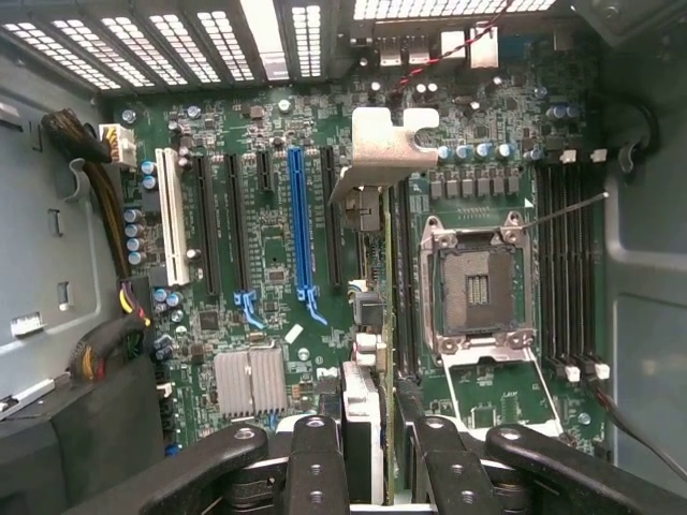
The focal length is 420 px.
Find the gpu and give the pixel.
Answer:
(368, 311)

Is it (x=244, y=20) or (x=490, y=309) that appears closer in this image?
(x=244, y=20)

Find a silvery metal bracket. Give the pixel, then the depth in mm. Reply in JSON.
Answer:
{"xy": [381, 151], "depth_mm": 114}

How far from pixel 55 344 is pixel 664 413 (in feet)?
1.123

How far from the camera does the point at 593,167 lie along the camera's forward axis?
0.284 metres

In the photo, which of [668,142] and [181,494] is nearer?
[181,494]

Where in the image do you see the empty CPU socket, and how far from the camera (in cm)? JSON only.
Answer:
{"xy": [476, 284], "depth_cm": 28.7}

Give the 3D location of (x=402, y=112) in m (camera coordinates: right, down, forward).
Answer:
(0.039, -0.099, 0.276)

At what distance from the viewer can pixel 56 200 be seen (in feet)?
0.719

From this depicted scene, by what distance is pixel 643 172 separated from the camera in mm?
257

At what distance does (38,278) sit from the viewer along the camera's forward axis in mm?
201

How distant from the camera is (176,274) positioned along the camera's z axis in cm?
26.8

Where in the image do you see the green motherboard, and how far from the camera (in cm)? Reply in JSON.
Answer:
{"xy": [268, 268], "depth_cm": 28.1}

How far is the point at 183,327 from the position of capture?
281 mm

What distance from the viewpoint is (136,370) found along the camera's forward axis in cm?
24.1

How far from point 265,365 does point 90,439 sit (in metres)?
0.110

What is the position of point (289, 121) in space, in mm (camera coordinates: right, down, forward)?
(-35, -92, 275)

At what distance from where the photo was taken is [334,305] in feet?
0.933

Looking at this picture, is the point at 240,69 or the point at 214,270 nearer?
the point at 240,69

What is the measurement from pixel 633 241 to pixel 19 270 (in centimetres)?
34.3

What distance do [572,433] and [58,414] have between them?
12.42 inches
